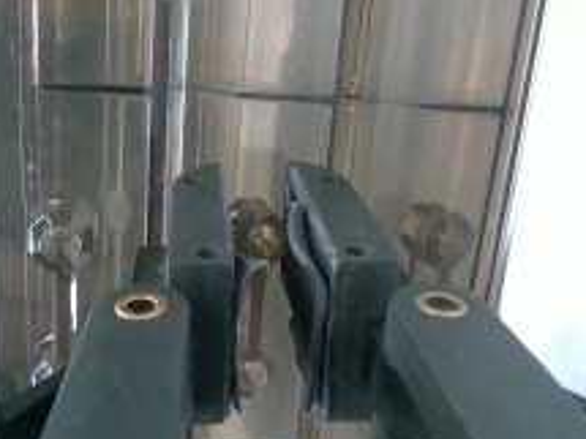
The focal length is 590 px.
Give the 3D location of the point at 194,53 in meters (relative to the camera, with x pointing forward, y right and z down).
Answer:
(0.100, -0.017, -0.028)

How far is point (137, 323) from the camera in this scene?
66 mm

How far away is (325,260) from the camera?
0.270 feet

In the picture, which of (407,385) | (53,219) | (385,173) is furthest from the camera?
(385,173)

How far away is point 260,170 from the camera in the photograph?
9.9 cm

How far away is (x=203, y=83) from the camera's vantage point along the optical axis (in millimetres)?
101

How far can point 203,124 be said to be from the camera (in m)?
0.102

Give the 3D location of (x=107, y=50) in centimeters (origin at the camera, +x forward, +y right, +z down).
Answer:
(9.5, -3.1, -2.8)

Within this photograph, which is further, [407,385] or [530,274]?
[530,274]

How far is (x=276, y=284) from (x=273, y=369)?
17 mm

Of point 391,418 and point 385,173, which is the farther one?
point 385,173

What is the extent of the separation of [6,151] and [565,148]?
0.098m

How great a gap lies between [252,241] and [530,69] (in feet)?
0.213

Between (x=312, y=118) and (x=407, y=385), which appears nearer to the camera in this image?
(x=407, y=385)

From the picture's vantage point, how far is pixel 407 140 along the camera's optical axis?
0.114 m

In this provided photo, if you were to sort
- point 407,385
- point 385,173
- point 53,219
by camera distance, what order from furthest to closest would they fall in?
1. point 385,173
2. point 53,219
3. point 407,385

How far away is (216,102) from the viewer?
0.102 metres

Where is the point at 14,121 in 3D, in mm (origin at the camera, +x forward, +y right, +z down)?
(92, -46, -16)

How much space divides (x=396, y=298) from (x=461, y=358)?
0.041 ft

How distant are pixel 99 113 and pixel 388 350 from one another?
0.196ft

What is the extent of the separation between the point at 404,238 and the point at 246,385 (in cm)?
4.1

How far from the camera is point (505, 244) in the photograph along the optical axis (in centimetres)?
12.5

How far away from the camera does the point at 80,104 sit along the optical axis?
3.76 inches
